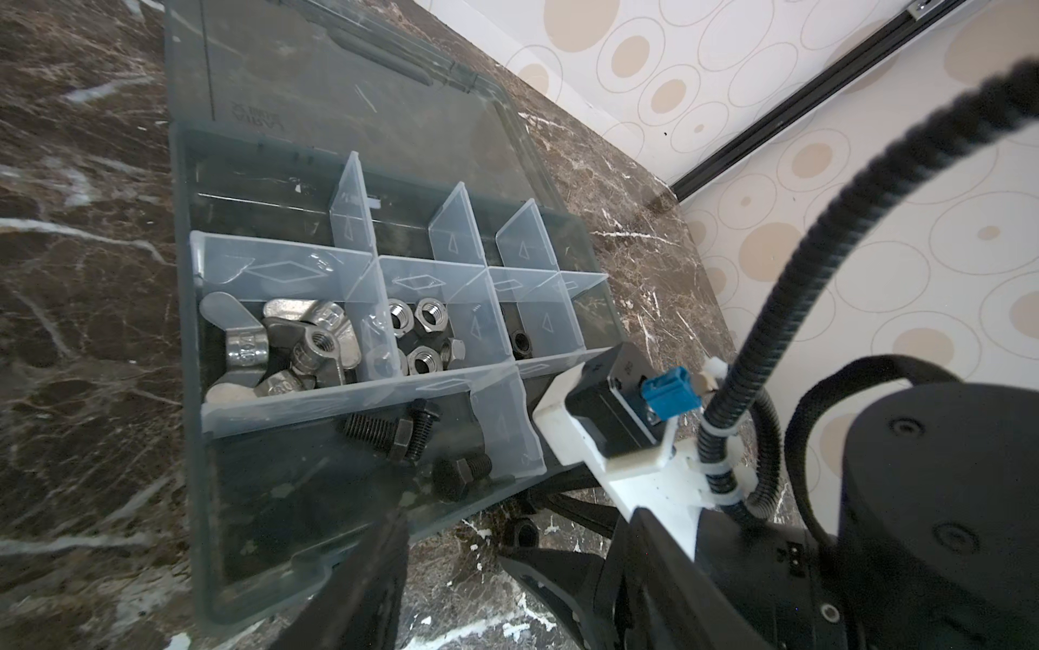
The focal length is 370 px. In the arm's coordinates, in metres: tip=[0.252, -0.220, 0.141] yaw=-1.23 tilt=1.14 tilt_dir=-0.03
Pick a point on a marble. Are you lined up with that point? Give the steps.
Marble: pixel (95, 572)
Going straight down, the gripper lands at: (346, 550)
Error right in the image ≈ -0.087 m
Error up in the image ≈ -0.007 m
Image right, in the arm's axes = (cos(yaw), sin(yaw)) = (cos(-1.23), sin(-1.23)) = (0.334, -0.942)
Image up, in the arm's axes = (-sin(yaw), cos(yaw)) = (0.942, 0.334)
Move = error right * image right + error up * image up = -0.087 * (0.334, -0.942) + (-0.007) * (0.942, 0.334) = (-0.036, 0.080) m
New position = tip + move = (0.252, -0.220) + (-0.036, 0.080) = (0.216, -0.140) m
Length of the move = sqrt((-0.036)^2 + 0.080^2) = 0.088 m
Lined up (within 0.02 m)? 0.088 >= 0.02, so no
